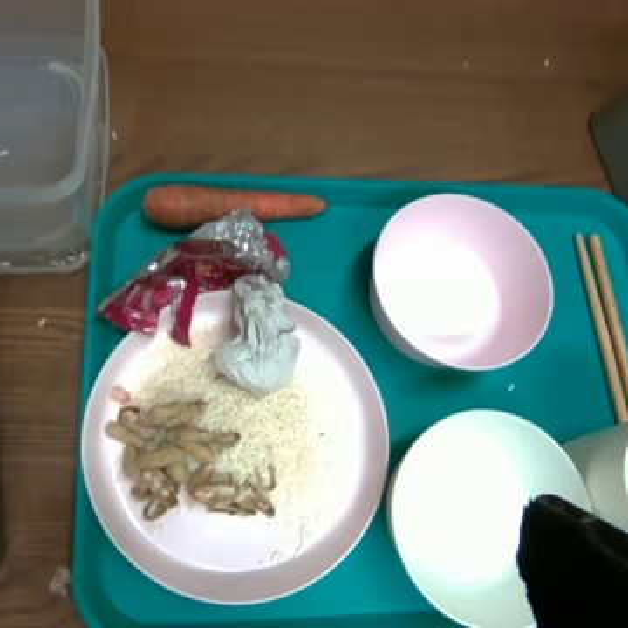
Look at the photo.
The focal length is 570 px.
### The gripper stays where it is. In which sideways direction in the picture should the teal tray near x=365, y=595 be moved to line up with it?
left

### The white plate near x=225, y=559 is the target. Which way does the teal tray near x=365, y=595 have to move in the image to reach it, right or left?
left

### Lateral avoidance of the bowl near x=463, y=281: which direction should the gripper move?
left

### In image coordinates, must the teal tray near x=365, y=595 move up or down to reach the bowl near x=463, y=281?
up

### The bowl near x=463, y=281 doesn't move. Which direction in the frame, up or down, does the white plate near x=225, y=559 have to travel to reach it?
up

